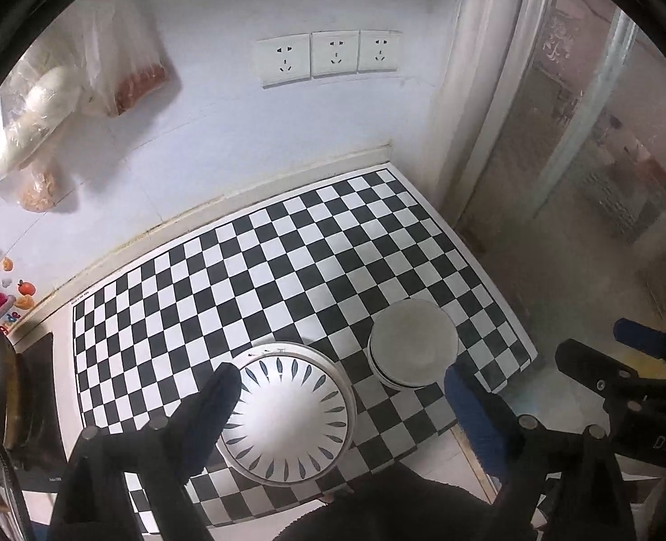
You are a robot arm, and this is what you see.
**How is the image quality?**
Fairly clear, with wide-angle distortion and dark corners

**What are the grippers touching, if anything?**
Apparently a round white dish and a round whitish bowl or plate

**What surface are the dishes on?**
A black-and-white checkered surface

**Which is nearest the camera out of the point at x=229, y=170 and the point at x=277, y=422?**
point at x=277, y=422

